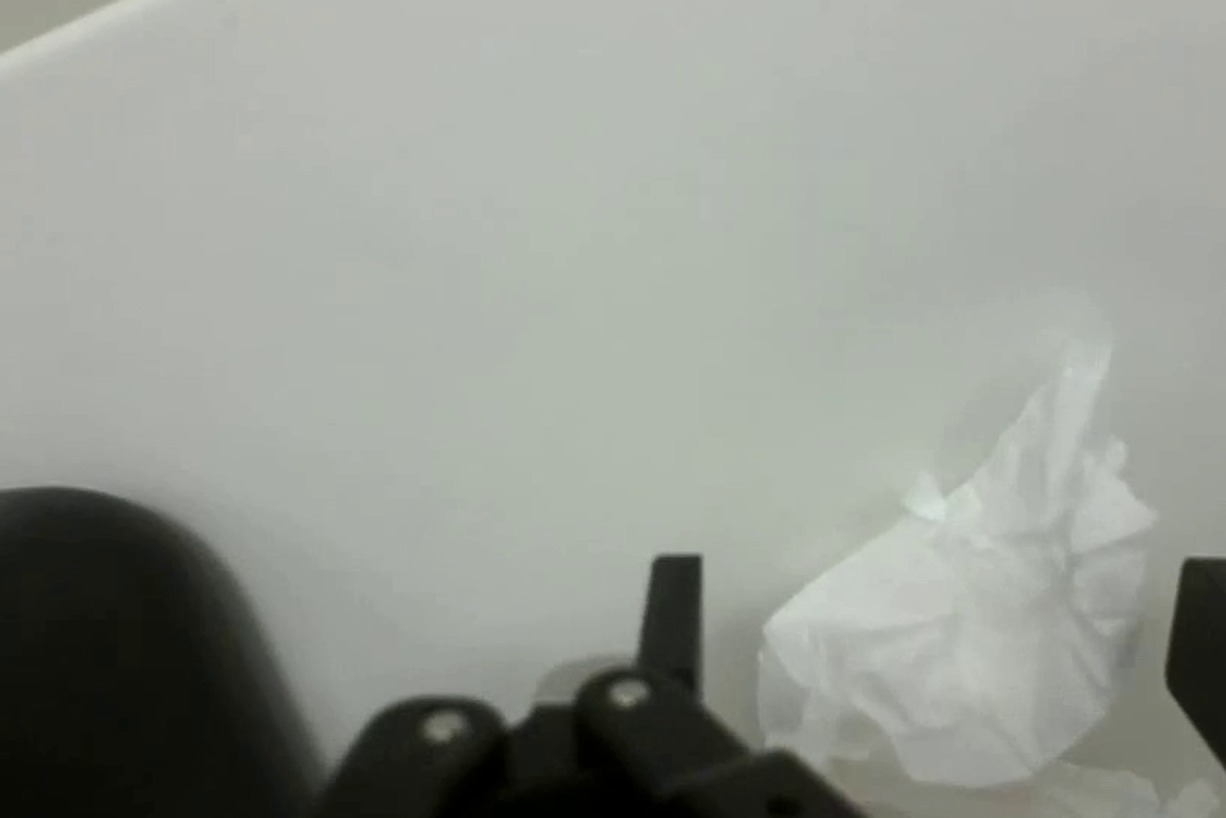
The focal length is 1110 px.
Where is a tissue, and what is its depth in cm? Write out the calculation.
Location: (942, 655)
Edges: (905, 507), (1096, 720)
Size in the image = √((1096 − 905)² + (720 − 507)²) = 286 px
Physical size ≈ 5.0 cm
Distance from the camera = focal length × physical size ÷ size in the image = 1110 × 5.0 ÷ 286 = 19.4 cm
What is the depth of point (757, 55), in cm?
17.2
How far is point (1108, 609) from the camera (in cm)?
18.6
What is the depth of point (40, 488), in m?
0.222
